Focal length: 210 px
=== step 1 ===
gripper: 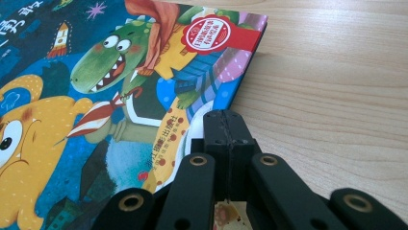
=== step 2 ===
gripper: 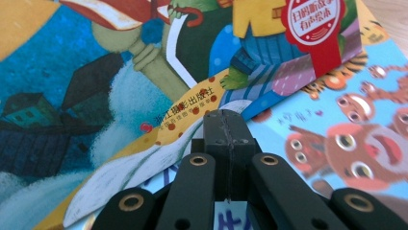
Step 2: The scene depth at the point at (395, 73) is 11.4 centimeters.
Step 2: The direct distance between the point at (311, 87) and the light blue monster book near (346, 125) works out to 2.7 centimeters.
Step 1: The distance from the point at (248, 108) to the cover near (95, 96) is 9.9 centimeters.
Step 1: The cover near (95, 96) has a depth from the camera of 12.7 centimeters.
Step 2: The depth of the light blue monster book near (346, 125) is 10.5 centimeters.
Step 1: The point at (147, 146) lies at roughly 9.8 centimeters from the camera.
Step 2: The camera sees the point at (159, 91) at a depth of 10.5 centimeters.
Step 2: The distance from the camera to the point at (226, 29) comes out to 10.3 centimeters.
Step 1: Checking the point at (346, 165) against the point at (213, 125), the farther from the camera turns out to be the point at (346, 165).
